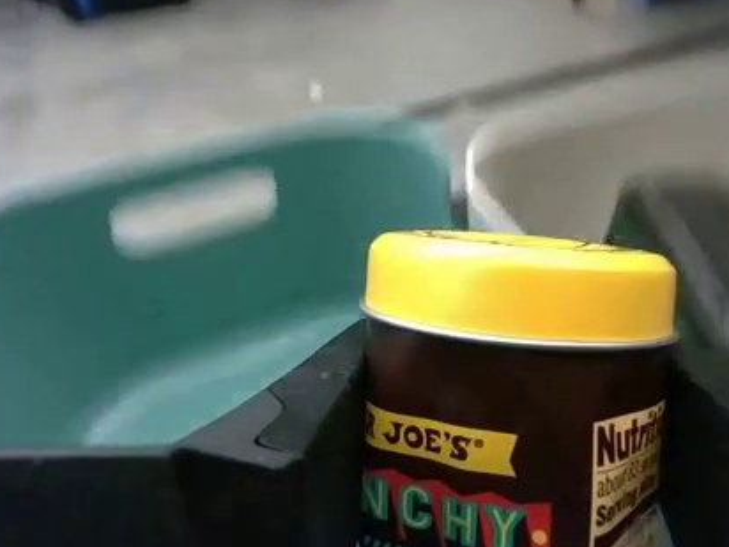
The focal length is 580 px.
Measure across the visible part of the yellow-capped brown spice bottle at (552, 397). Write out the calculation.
Actual size ≈ 4.2 cm
Opposite edges: (367, 395), (662, 399)
Size in the image = √((662 − 367)² + (399 − 395)²) = 295 px
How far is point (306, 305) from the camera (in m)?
0.21
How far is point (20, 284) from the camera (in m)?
0.16
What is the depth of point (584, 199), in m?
0.22
